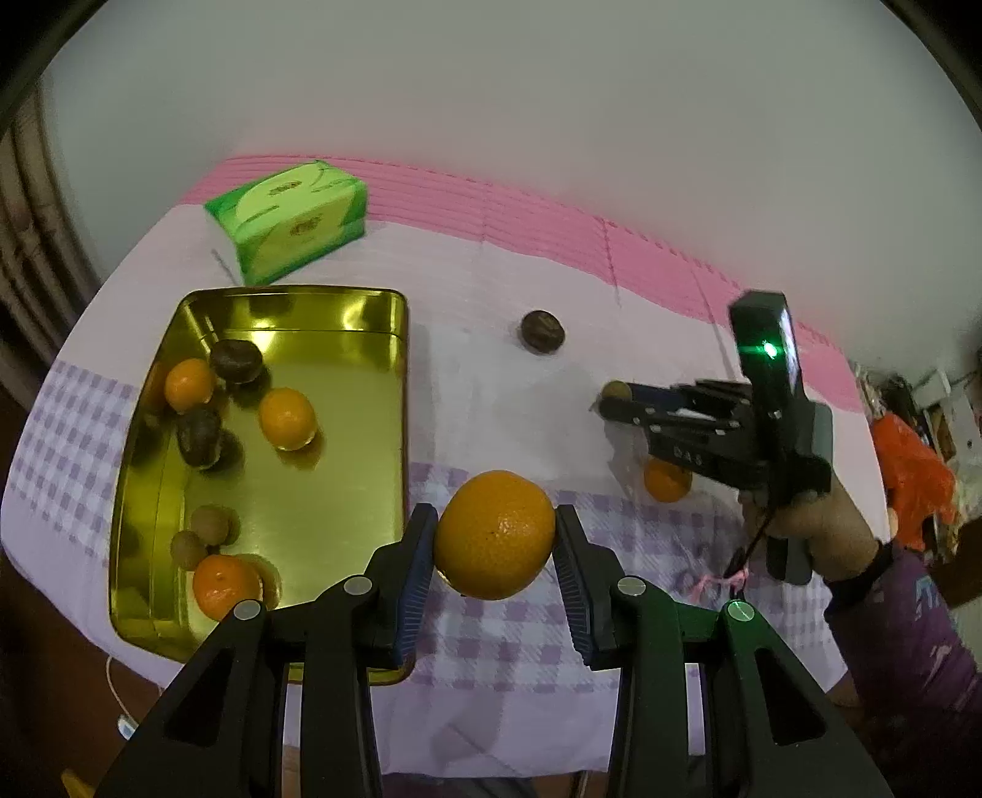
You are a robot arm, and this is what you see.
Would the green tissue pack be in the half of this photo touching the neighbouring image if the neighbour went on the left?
yes
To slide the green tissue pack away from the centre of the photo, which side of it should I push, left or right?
right
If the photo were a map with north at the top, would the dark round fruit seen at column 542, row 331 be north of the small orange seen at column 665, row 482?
yes
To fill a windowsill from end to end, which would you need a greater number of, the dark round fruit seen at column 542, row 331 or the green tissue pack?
the dark round fruit
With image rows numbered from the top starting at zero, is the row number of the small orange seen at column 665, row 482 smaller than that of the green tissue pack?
no
